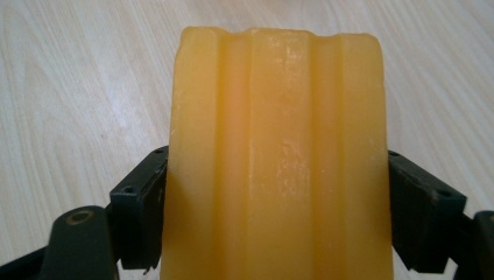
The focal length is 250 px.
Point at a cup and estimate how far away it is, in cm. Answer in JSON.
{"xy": [280, 158], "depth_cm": 7.6}
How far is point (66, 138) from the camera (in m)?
0.15
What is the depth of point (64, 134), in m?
0.15
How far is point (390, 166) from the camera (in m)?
0.08
